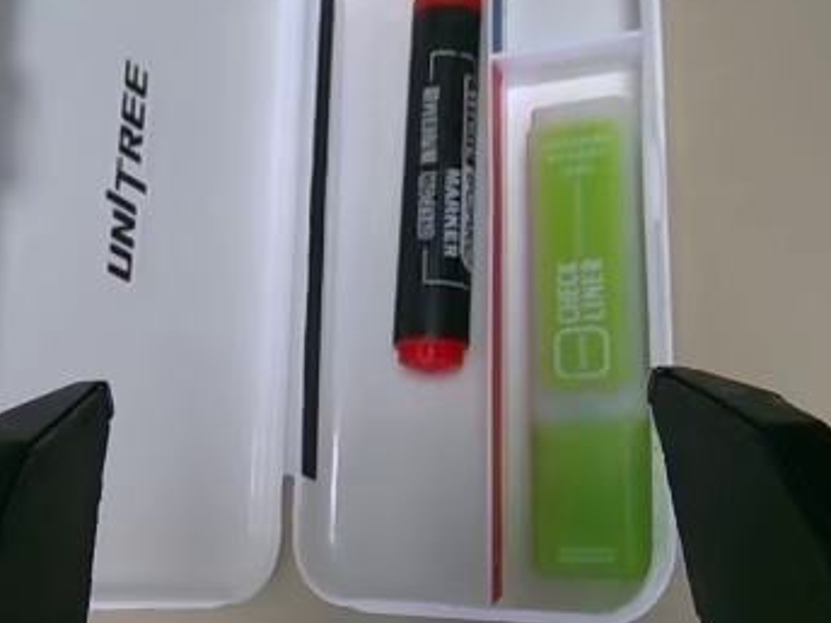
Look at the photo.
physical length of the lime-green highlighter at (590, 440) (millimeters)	111
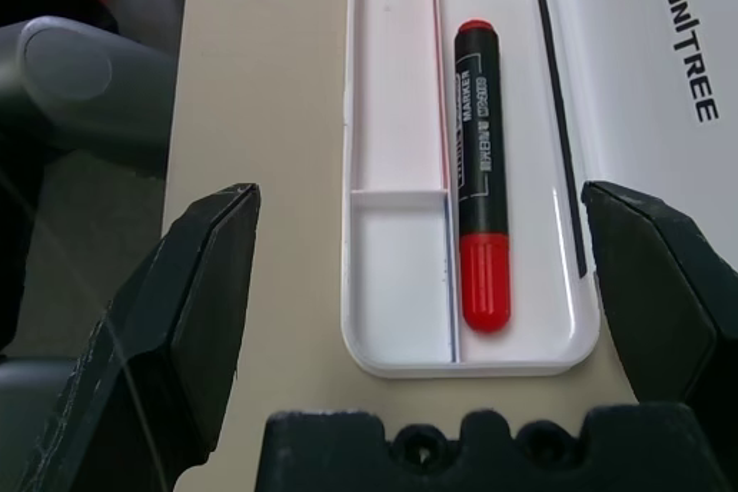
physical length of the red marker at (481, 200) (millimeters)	123
